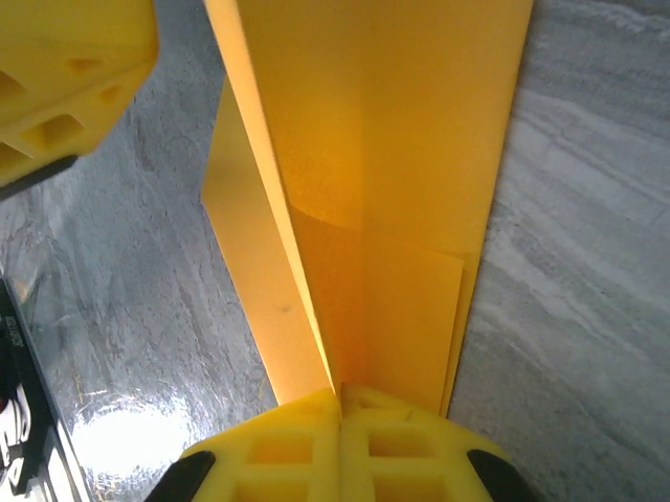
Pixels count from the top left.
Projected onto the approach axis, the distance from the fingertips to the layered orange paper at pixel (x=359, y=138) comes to 3 cm.
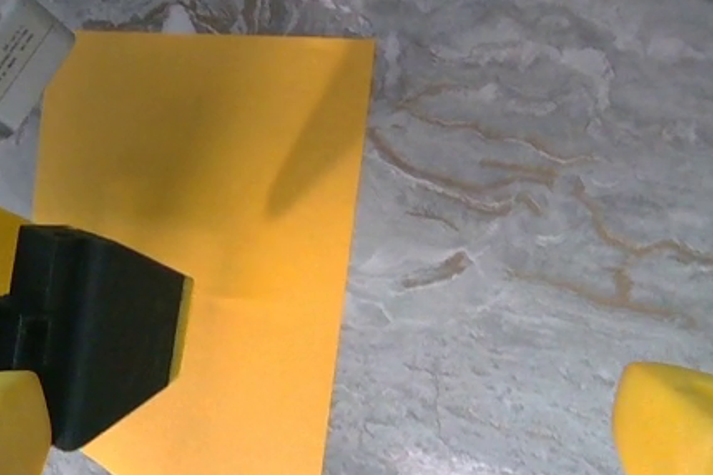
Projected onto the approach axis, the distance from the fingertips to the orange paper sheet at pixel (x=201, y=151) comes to 17 cm.
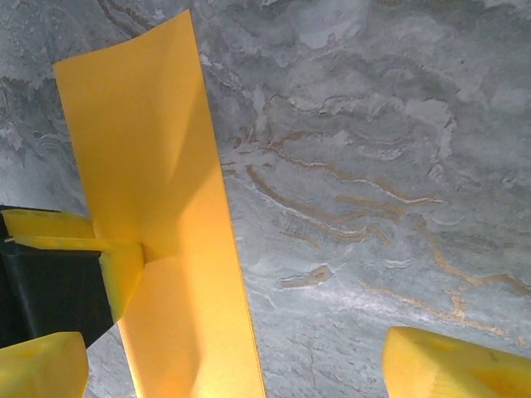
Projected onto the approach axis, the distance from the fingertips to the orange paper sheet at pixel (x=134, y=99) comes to 13 cm.
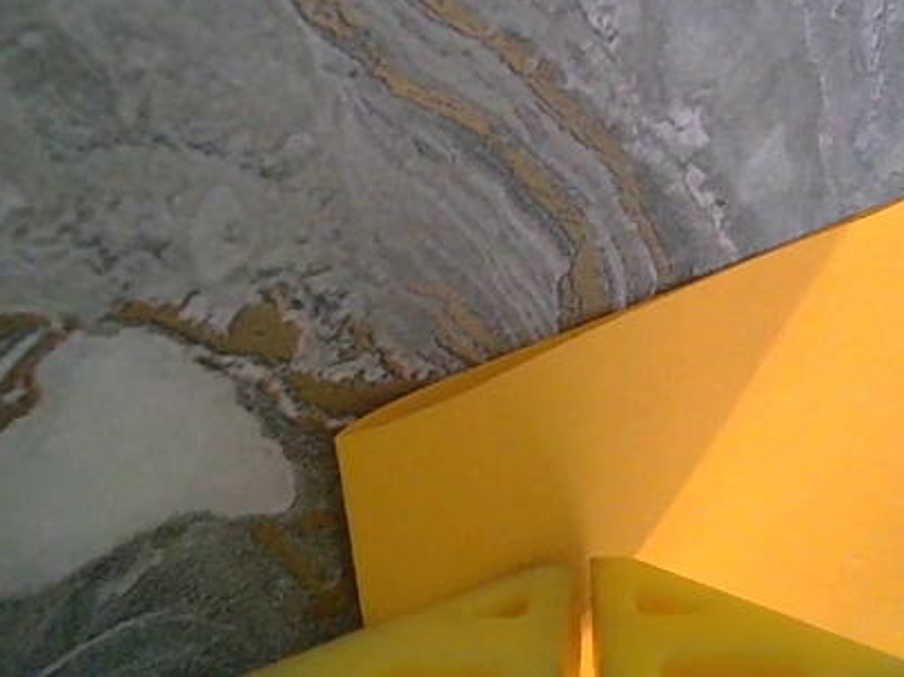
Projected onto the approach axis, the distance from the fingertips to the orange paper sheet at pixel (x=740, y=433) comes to 2 cm.
